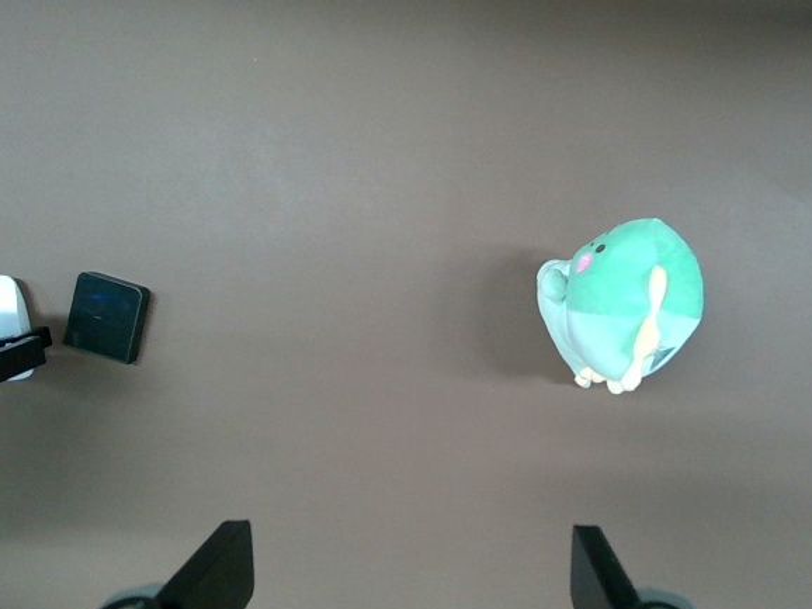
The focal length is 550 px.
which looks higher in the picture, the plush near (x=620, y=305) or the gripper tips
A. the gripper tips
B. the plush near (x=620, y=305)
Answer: B
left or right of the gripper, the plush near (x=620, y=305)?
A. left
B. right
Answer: B
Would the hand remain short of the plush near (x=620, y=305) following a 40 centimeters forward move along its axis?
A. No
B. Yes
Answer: A
